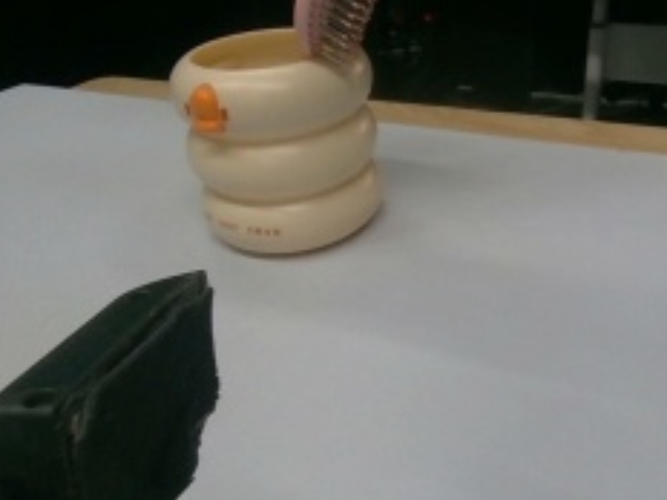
Prompt: How far from the camera would you say pixel [165, 446] is (centimetres)? Use a full sentence.
Response: Pixel [165, 446] is at a depth of 8.1 cm.

Prompt: How far is pixel [245, 145] from me, looking through this camera (centimetres)? Use a full sentence.
Response: Seen from the camera, pixel [245, 145] lies at a depth of 30.8 cm.

Prompt: Depth to pixel [110, 179], please. In centimetres, please. Use a full sentence.
Response: The estimated depth of pixel [110, 179] from the camera is 45.8 cm.

Prompt: how far away is pixel [636, 50] from the camera in this shot
In centimetres, please. Use a full sentence.
Response: In camera coordinates, pixel [636, 50] has a depth of 156.2 cm.

Prompt: Measure pixel [599, 314] to pixel [110, 179], straight line. In centimetres, please. Use a full sentence.
Response: Pixel [599, 314] and pixel [110, 179] are 34.2 cm apart.

Prompt: how far is pixel [245, 145] from pixel [165, 446] in real life
In centimetres, please. Use a full sentence.
Response: From pixel [165, 446] to pixel [245, 145] it is 24.0 cm.

